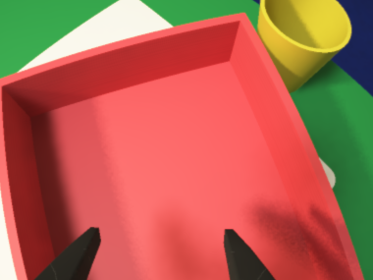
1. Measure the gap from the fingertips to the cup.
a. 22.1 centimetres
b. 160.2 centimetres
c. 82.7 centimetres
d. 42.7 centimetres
a.
